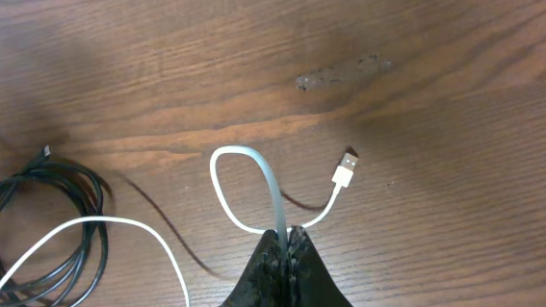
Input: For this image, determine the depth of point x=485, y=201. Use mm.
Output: Estimated at 236 millimeters.
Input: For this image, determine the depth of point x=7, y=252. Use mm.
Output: Estimated at 308 millimeters.
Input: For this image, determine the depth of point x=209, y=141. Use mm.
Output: Estimated at 285 millimeters.
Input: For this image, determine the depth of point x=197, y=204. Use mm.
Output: Estimated at 279 millimeters.
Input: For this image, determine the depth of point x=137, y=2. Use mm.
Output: Estimated at 322 millimeters.
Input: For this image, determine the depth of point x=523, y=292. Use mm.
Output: Estimated at 223 millimeters.
